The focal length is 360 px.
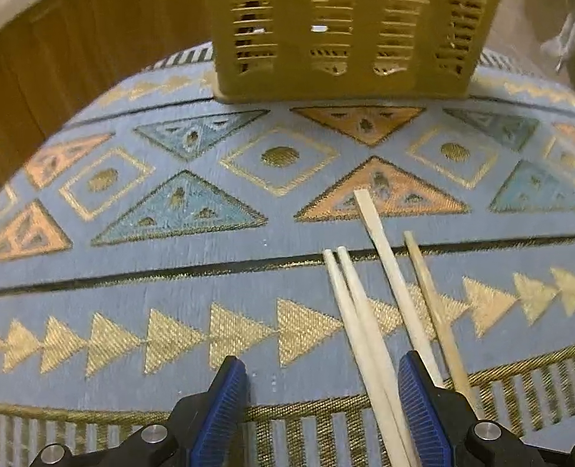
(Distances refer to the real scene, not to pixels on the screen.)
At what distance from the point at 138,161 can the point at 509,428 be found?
0.23m

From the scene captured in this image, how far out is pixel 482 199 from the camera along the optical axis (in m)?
0.17

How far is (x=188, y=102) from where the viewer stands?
229mm

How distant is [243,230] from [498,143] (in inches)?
6.76

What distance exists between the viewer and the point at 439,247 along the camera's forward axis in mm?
155

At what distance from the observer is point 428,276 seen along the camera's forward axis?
14.3cm

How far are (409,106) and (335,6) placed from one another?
0.09m

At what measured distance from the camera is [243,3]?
0.17 meters

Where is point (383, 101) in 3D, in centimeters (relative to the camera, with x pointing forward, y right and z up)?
(22.4, 6.2, 9.0)

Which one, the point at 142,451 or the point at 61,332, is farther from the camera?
the point at 61,332

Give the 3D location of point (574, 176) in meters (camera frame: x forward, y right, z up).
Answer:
(0.188, 0.193, 0.046)

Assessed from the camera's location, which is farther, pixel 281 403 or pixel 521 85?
pixel 521 85

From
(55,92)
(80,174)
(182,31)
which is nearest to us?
(80,174)

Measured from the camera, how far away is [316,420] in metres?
0.11

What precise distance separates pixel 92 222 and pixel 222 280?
8.3 cm

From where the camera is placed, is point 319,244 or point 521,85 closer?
point 319,244

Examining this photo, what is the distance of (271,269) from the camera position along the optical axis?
0.496 feet

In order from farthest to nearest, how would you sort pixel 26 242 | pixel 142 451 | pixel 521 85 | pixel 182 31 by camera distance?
pixel 182 31 → pixel 521 85 → pixel 26 242 → pixel 142 451

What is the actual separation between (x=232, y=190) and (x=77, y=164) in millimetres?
111

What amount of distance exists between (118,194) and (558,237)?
24.2 centimetres

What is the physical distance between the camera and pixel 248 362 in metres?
0.13

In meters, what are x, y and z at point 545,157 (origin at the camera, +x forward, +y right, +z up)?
(0.197, 0.173, 0.057)

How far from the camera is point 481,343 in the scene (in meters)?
0.13
